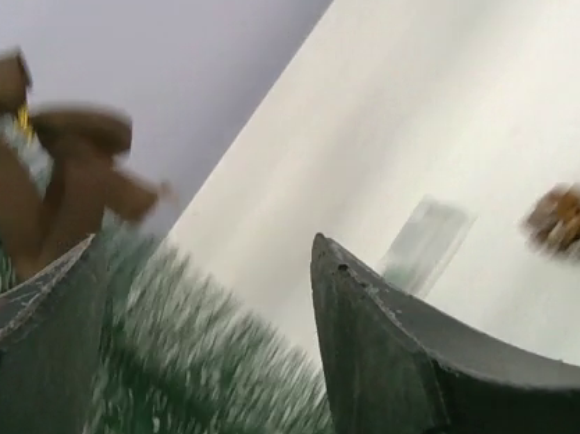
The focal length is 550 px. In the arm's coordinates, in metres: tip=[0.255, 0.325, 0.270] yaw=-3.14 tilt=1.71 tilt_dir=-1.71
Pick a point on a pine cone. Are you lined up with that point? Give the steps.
Pine cone: at (568, 223)
Going straight down, the gripper lands: below the picture
Offset right in the picture ≈ 0.069 m
Offset up in the picture ≈ 0.124 m
Picture right, in the arm's axes = (cos(yaw), sin(yaw)) = (cos(-3.14), sin(-3.14)) = (-1.000, -0.002)
Picture up, in the arm's axes = (-sin(yaw), cos(yaw)) = (0.002, -1.000)
Move = offset right * picture right + offset up * picture up = 0.069 * (-1.000, -0.002) + 0.124 * (0.002, -1.000) = (-0.069, -0.124) m
Target = tip + move = (0.255, 0.325) + (-0.069, -0.124) = (0.186, 0.201) m
Distance to move = sqrt((-0.069)^2 + (-0.124)^2) = 0.142 m
Lined up (within 0.02 m)? 0.142 >= 0.02, so no
